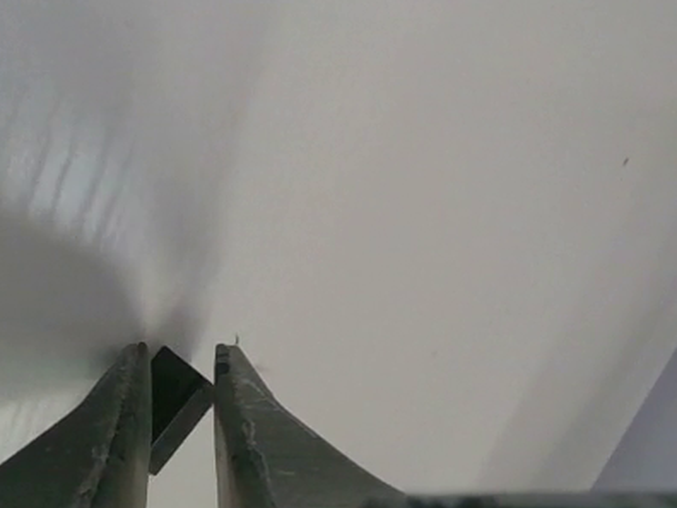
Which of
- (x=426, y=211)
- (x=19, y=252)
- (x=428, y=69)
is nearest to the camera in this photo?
(x=19, y=252)

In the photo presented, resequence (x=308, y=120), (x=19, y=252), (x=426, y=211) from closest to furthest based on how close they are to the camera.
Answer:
(x=19, y=252), (x=308, y=120), (x=426, y=211)

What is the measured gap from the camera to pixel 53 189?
0.108 metres

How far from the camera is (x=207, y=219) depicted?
14.1 cm

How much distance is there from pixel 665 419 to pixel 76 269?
77.5cm

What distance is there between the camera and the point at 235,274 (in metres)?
0.156

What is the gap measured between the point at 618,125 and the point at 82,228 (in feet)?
0.808

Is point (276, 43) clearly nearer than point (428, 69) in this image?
Yes

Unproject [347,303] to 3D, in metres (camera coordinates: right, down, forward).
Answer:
(0.002, 0.013, 0.201)

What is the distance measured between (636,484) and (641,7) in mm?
643

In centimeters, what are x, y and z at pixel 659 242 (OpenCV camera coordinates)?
(18.0, -0.7, 46.7)

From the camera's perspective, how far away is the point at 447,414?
316 millimetres

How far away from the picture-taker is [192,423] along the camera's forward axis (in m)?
0.148

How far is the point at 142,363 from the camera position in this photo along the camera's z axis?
124mm

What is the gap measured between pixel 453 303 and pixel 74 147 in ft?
0.574

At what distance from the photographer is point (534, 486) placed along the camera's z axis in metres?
0.538

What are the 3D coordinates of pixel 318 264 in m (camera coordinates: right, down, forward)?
(-0.005, 0.002, 0.181)

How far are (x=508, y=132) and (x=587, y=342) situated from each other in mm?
251

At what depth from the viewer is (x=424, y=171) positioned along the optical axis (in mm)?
202

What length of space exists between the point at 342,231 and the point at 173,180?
0.063m

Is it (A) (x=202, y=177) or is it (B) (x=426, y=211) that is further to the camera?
(B) (x=426, y=211)

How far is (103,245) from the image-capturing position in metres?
0.122

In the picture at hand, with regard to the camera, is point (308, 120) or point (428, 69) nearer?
point (308, 120)
